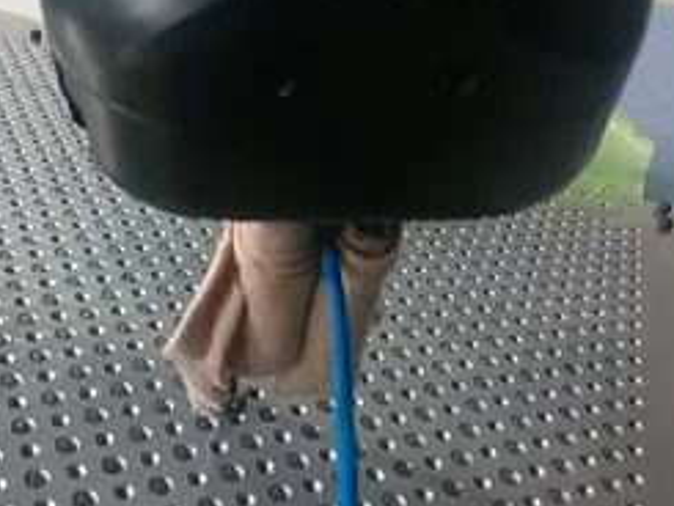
- Say which is nearer to the lens: the point at (653, 268) or the point at (515, 452).
- the point at (515, 452)
- How distant is the point at (26, 59) from the point at (515, 452)? I need it in millimetres.
- approx. 506 mm
- Roughly how far is the point at (653, 268) from the point at (661, 28) in the actual scene? I need it in millimetres.
- approx. 539 mm
